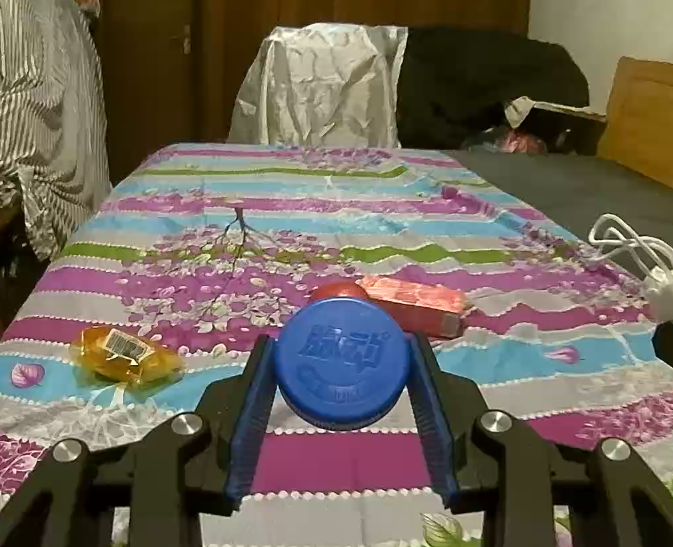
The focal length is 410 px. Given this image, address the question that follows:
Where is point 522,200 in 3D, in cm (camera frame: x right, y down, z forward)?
(47.5, -18.1, 95.8)

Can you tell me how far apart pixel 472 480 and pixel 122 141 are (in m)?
2.837

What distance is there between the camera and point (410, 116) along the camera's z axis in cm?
175.2

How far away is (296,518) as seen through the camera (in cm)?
24.5

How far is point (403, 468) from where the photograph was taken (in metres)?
0.291

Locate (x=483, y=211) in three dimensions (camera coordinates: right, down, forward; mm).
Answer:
(317, -131, 838)

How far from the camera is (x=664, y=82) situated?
3.880 feet

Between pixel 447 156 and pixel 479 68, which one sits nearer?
pixel 447 156

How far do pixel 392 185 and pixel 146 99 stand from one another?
2090 mm

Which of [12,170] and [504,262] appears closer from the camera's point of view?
[504,262]

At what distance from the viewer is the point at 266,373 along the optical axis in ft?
0.334

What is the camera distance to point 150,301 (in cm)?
47.4

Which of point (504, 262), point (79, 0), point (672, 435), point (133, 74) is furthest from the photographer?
point (133, 74)

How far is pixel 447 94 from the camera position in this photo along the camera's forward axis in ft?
5.677

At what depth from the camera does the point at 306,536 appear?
23.2cm

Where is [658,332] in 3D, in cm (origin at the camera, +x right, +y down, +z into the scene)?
(14.9, 3.0, 14.6)

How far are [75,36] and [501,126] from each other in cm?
216.1

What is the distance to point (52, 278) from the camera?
1.580 ft

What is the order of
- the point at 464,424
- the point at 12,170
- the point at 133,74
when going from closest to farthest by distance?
1. the point at 464,424
2. the point at 12,170
3. the point at 133,74

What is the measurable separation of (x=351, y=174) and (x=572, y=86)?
152.8 cm

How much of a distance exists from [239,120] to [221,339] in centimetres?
167.8

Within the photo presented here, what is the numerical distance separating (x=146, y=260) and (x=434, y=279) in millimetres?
423

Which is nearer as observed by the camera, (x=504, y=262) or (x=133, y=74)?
(x=504, y=262)
